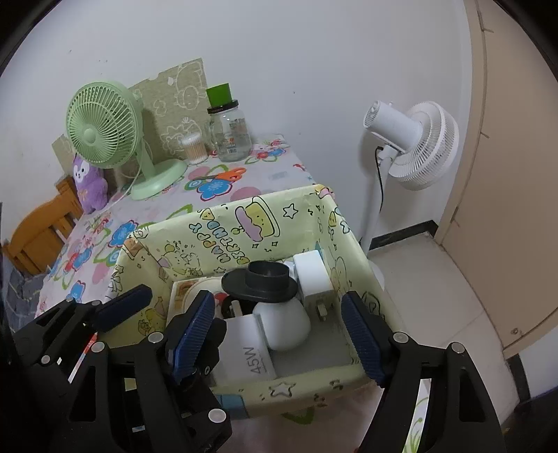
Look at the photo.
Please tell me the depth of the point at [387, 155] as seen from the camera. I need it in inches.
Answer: 20.5 in.
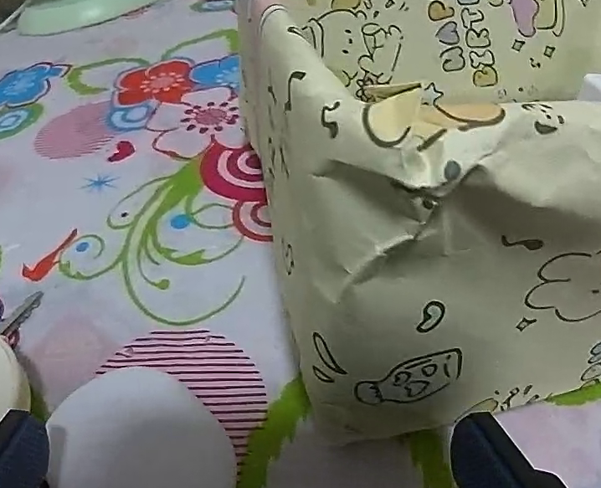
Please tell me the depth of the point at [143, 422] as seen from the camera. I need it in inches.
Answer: 4.5 in.
